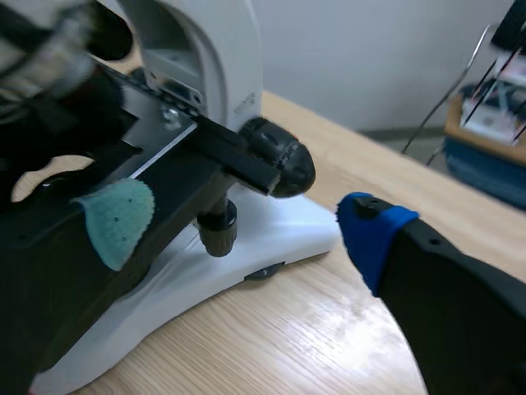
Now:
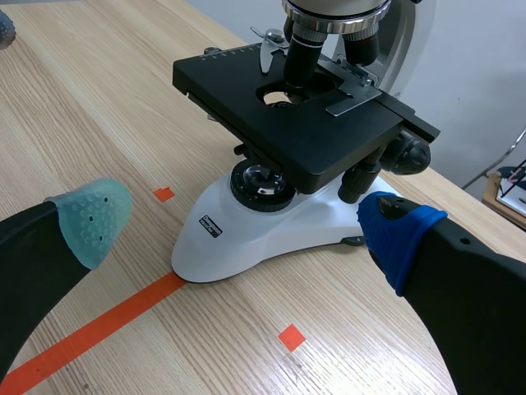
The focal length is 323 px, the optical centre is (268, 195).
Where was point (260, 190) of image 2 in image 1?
hidden
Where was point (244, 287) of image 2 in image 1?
[130, 375]
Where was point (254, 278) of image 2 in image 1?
[142, 358]
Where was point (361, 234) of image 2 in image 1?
[267, 265]
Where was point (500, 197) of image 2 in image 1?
[463, 124]
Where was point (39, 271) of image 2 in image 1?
on the gripper
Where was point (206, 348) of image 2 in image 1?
out of view
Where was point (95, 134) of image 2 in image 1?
out of view
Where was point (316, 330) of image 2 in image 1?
out of view
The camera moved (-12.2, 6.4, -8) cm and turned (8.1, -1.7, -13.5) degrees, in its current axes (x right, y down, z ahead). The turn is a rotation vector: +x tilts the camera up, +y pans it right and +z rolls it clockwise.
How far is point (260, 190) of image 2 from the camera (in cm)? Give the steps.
Same point in image 1: hidden, so can't triangulate
Depth by eye ≈ 30.1 cm
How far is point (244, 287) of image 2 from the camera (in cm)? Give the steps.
Same point in image 1: (130, 375)
Lens distortion: small
Without the rotation = (130, 375) rotated by (-8.1, 1.7, 13.5) degrees = (83, 396)
Parallax in x = 83 - 244 = -161 px
Pixels from centre = 83 - 268 = -185 px
Depth = (focal length × move right - pixels from centre × move ahead) / parallax = (323 × (-12.2) - (-185) × (-8)) / (-161) = (-3940.6 - 1480) / (-161) = -5420.6 / (-161) = 33.7 cm
